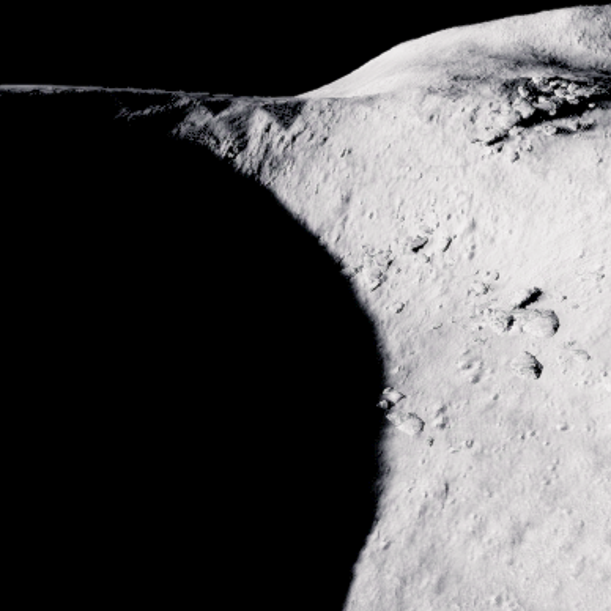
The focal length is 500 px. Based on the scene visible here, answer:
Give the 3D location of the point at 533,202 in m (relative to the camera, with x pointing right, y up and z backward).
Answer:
(13.90, 6.19, -29.76)

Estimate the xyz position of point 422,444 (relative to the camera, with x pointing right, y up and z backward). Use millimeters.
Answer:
(4451, -5203, -18011)

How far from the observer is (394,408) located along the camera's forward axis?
20.7 m

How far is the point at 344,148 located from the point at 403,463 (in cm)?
2962

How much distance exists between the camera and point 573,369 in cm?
1878

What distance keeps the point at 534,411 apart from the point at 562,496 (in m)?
4.47

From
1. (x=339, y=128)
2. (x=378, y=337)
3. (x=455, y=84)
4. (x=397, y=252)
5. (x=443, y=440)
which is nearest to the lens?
(x=443, y=440)

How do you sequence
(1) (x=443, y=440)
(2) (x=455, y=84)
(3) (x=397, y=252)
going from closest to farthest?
(1) (x=443, y=440)
(3) (x=397, y=252)
(2) (x=455, y=84)

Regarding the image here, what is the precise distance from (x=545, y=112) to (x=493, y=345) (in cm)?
2233

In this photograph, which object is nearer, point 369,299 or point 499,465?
point 499,465

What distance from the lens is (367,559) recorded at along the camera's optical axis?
1337 centimetres

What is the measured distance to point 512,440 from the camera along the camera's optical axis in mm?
16428

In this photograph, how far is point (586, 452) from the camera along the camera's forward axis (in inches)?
572

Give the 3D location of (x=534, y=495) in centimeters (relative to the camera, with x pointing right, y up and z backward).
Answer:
(683, -561, -1383)

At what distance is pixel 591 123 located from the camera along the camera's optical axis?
33.4 m

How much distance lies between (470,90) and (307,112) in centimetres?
1411

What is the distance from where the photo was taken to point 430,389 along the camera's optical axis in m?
21.0

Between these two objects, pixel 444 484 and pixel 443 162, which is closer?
pixel 444 484

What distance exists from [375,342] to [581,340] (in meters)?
9.92

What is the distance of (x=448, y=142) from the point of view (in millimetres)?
36887

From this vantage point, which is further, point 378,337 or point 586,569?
point 378,337

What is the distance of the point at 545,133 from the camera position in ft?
110

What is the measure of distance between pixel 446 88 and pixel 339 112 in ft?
31.0
